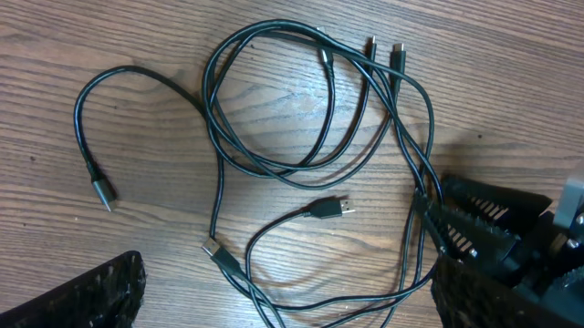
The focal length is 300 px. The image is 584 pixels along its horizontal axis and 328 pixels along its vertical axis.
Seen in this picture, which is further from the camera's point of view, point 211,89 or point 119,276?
point 211,89

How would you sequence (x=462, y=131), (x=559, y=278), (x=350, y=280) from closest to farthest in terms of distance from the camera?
(x=559, y=278) → (x=462, y=131) → (x=350, y=280)

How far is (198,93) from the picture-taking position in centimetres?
24.8

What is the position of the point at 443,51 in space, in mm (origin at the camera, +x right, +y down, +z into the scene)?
(135, -102, 266)

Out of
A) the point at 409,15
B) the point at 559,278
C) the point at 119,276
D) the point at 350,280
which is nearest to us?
the point at 119,276

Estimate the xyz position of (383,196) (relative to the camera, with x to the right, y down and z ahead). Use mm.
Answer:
(88, 31, 290)

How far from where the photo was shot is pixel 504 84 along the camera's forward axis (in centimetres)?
27.9

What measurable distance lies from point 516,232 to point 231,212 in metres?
0.246

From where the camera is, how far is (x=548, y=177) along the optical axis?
0.308 meters

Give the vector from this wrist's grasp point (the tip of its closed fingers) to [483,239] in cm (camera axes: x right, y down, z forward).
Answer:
(13.9, 2.1, 11.9)

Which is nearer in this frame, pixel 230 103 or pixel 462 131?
pixel 230 103

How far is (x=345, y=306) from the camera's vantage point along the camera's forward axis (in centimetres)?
31.2

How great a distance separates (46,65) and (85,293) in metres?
0.243

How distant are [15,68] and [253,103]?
18.5 centimetres

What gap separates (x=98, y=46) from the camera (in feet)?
0.761

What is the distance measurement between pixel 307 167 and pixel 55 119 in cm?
21.3

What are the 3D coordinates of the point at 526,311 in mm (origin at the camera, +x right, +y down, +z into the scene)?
(49, 31, 61)

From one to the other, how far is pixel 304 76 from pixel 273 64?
0.028 metres

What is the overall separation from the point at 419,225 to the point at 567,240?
0.387ft

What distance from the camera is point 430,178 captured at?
291mm

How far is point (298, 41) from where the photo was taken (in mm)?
247

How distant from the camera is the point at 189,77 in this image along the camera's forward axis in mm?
245

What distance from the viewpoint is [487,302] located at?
0.231ft

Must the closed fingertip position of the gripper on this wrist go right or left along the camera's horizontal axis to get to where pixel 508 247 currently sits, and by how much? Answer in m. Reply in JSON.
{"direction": "right", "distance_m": 0.149}

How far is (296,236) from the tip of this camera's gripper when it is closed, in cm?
19.6

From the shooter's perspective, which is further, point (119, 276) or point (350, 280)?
point (350, 280)

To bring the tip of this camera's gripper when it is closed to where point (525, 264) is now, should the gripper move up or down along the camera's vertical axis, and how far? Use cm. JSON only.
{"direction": "down", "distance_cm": 3.5}
